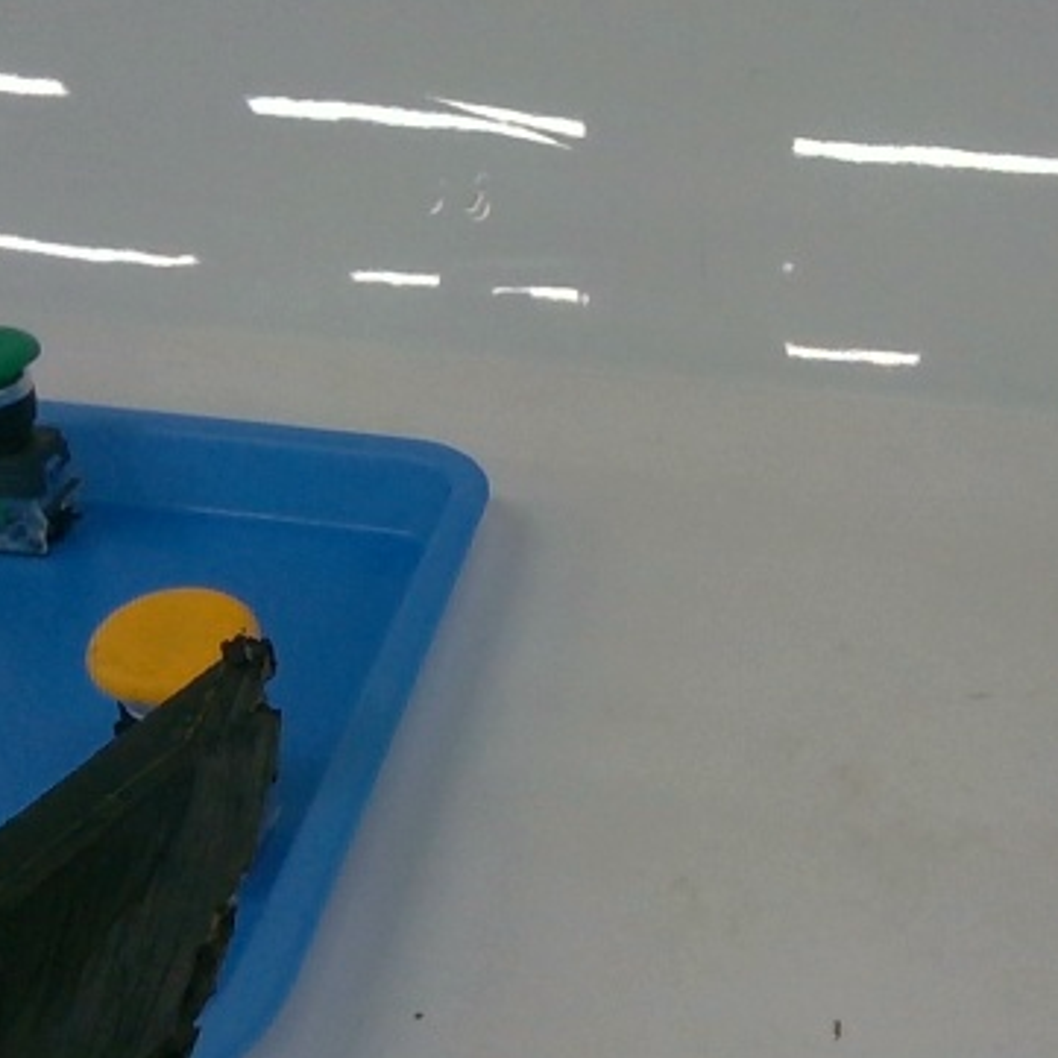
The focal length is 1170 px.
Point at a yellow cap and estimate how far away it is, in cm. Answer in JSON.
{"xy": [168, 634], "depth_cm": 28.3}
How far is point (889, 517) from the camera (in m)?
0.48
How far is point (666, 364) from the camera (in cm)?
59.2
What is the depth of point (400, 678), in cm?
33.7
